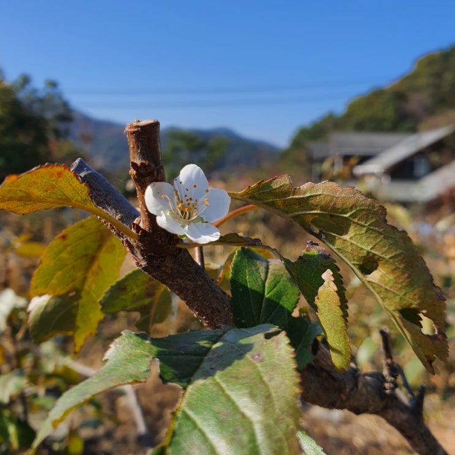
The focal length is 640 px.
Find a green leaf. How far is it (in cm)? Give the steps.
Location: (364, 251)
Edges: (281, 176), (446, 341)
Size in the image = √((446 − 281)² + (341 − 176)²) = 233 px
Physical size ≈ 6.6 cm
Distance from the camera = focal length × physical size ÷ size in the image = 640 × 6.6 ÷ 233 = 18.1 cm
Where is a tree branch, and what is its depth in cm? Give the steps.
Location: (152, 236)
Edges: (127, 127), (211, 327)
Size in the image = √((211 − 127)² + (327 − 127)²) = 217 px
Physical size ≈ 6.3 cm
Distance from the camera = focal length × physical size ÷ size in the image = 640 × 6.3 ÷ 217 = 18.6 cm
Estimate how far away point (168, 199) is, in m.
0.185
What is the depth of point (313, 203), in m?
0.185
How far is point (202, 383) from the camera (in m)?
0.179
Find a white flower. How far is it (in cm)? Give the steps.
Location: (188, 205)
Edges: (147, 187), (219, 218)
Size in the image = √((219 − 147)² + (218 − 187)²) = 78 px
Physical size ≈ 2.3 cm
Distance from the camera = focal length × physical size ÷ size in the image = 640 × 2.3 ÷ 78 = 18.9 cm
